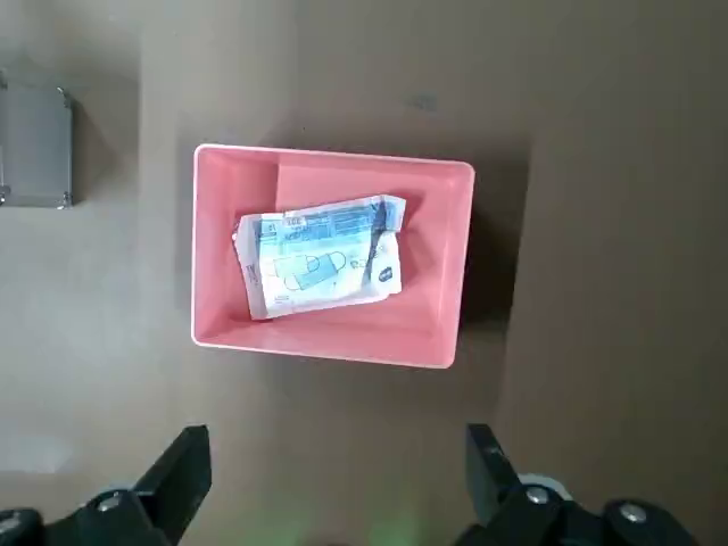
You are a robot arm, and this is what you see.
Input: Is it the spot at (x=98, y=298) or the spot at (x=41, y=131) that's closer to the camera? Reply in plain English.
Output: That would be the spot at (x=41, y=131).
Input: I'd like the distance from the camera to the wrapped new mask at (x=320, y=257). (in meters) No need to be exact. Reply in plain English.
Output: 0.59m, roughly.
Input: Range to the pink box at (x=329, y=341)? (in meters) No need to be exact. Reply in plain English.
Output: Depth: 0.57m.
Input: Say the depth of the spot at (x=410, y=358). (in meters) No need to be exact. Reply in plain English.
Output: Approximately 0.53m.
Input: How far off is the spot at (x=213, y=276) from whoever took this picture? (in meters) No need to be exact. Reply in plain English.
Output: Estimated at 0.57m.
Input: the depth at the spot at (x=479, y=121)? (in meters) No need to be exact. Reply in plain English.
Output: Depth: 0.57m.
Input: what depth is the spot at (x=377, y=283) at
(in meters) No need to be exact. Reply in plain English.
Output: The camera is 0.58m from the spot at (x=377, y=283).
